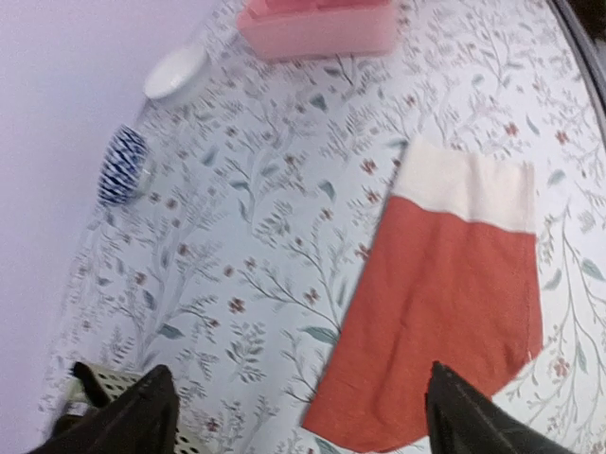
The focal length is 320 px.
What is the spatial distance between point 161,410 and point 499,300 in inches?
10.12

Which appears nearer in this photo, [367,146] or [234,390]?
[234,390]

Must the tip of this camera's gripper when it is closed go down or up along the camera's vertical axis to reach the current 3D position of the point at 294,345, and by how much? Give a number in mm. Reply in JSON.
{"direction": "down", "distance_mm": 61}

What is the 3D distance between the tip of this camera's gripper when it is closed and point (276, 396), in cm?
20.4

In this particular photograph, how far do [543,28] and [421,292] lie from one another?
44.6 cm

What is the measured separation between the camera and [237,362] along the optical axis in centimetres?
29.0

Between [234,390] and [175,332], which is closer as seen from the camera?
[234,390]

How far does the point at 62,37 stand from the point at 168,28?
24.8cm

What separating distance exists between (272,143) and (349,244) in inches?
6.61

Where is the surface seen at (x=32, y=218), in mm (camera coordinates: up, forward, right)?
(6, 365, -397)

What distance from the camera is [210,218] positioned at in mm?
372

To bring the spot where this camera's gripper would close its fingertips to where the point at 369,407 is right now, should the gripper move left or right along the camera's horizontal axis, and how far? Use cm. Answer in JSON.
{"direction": "right", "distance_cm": 5.7}

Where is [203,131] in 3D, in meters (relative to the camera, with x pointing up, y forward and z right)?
(0.133, 0.446, -0.143)

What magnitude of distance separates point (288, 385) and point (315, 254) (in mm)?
127

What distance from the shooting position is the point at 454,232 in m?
0.268

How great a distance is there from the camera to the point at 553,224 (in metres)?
0.241

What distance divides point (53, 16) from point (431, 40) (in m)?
0.572

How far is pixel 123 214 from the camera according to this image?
0.435 meters

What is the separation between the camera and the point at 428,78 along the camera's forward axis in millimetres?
354

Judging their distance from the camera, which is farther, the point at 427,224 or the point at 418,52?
the point at 418,52

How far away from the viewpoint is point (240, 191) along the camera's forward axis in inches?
14.74

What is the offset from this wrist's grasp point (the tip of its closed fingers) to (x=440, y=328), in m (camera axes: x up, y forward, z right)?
(-0.036, 0.147, 0.116)

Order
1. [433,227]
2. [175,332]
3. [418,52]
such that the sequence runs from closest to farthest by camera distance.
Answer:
[433,227] → [175,332] → [418,52]

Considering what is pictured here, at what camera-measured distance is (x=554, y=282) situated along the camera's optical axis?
22.2cm

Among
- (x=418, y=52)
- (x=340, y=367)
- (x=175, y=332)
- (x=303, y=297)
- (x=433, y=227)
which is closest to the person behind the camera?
(x=340, y=367)

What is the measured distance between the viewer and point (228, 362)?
0.293 m

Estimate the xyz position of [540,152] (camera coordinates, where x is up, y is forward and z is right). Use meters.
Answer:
(0.074, 0.271, 0.253)
